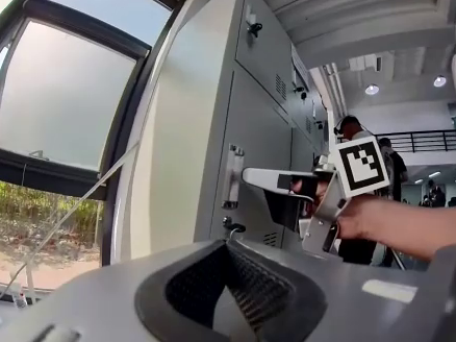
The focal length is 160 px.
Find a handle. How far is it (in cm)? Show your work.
Location: (233, 175)
Edges: (229, 209), (237, 146)
Size in pixels = √((237 - 229)² + (209 - 146)²) = 64 px
True size ≈ 11.0 cm
Distance from the camera = focal length × true size / size in pixels = 160 × 11.0 / 64 = 27.5 cm
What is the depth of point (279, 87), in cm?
42.9
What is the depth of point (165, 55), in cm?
62.2
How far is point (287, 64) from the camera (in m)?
0.505
